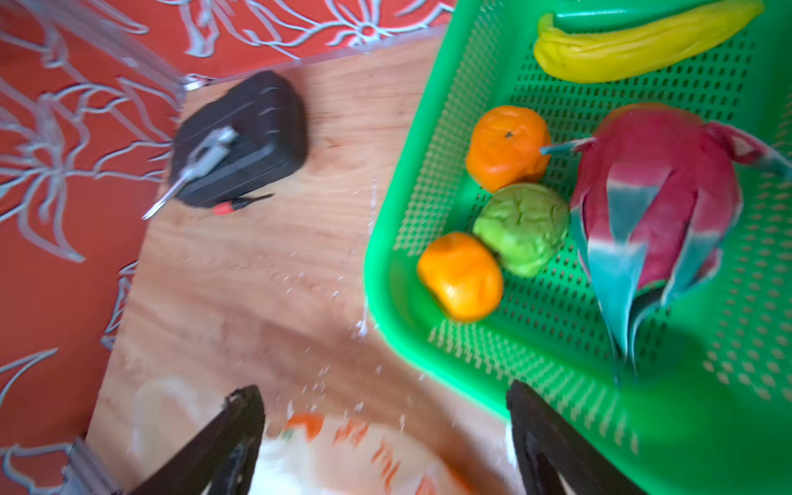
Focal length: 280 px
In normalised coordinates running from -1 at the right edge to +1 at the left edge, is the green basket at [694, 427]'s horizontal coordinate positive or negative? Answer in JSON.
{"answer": "negative"}

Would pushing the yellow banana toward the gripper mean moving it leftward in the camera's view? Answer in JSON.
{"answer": "yes"}

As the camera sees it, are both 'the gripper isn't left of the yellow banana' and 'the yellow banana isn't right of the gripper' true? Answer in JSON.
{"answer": "no"}

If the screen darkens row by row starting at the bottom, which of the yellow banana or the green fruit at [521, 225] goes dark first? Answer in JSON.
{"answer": "the green fruit"}

